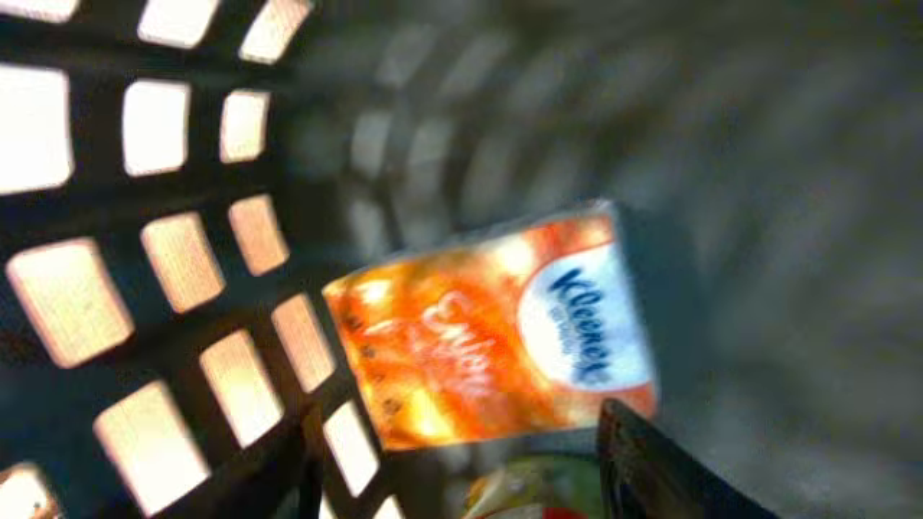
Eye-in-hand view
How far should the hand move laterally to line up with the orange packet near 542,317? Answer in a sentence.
The lateral move that lines the hand up with the orange packet near 542,317 is 0.8 inches to the right.
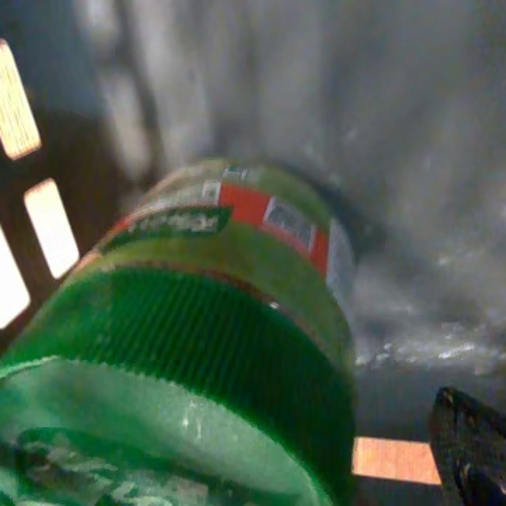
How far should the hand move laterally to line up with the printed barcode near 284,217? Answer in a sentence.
The lateral move that lines the hand up with the printed barcode near 284,217 is 0.7 inches to the right.
